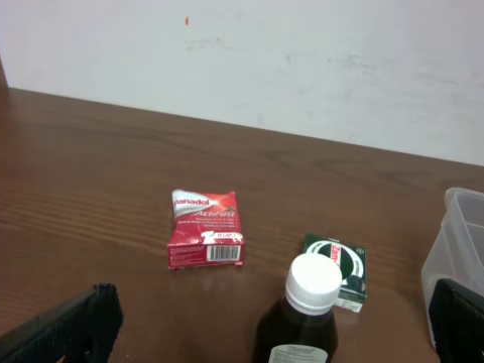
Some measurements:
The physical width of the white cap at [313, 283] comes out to 28 mm.
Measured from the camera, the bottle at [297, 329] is 185 mm away.
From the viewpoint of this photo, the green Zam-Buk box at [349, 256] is 316 mm away.
